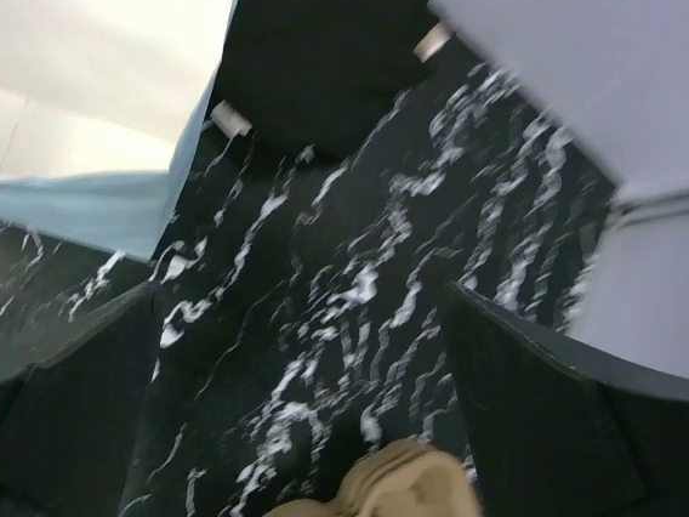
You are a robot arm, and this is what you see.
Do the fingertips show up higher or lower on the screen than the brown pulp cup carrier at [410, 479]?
higher
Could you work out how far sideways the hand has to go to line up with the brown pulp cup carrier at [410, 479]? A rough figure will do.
3 in to the right
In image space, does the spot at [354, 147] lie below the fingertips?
no
